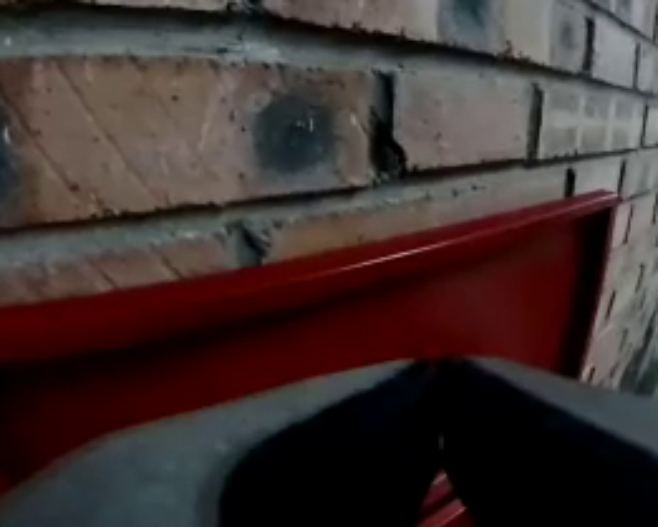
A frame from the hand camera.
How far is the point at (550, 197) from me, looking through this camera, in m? 0.247 m, roughly.
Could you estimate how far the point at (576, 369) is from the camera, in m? I'd say 0.297 m.
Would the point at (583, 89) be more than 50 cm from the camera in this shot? no
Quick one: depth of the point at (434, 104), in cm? I'd estimate 16.4 cm.
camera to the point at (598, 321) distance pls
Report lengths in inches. Maybe 15.9 in.
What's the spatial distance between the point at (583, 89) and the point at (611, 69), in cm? I get 5.6 cm.
